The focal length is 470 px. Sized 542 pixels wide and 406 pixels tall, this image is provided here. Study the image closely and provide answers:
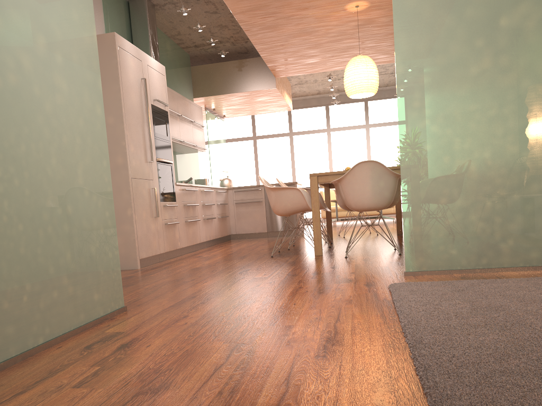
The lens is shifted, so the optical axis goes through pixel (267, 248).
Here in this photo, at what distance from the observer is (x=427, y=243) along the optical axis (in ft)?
9.95

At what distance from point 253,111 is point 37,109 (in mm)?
8645

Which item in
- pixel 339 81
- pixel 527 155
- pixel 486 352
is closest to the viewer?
pixel 486 352

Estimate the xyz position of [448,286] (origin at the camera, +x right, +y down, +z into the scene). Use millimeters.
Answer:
(970, 207, 2512)

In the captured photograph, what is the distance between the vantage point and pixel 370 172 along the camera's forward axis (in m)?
4.13

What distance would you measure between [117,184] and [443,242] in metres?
3.09

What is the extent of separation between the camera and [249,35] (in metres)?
6.19

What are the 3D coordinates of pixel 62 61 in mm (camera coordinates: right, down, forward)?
(-955, -872, 2173)

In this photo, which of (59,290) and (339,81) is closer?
(59,290)

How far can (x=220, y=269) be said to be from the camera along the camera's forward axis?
4.10 m

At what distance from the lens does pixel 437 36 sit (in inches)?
114

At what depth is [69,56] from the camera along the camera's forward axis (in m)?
2.23

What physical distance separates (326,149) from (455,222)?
9948mm

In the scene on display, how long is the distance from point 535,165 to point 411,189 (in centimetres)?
74

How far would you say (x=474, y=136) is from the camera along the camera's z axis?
115 inches

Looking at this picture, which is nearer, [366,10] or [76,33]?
[76,33]

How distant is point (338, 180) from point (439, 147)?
4.59 ft

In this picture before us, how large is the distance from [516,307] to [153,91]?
14.6 feet

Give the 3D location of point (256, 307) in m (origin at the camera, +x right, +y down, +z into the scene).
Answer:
(-0.06, 0.31, 2.44)

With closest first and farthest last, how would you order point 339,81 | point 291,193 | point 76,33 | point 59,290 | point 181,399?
1. point 181,399
2. point 59,290
3. point 76,33
4. point 291,193
5. point 339,81

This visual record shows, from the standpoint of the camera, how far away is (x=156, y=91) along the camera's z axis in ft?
17.4

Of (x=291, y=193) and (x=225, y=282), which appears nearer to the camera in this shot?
(x=225, y=282)

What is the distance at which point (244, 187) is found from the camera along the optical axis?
25.9ft
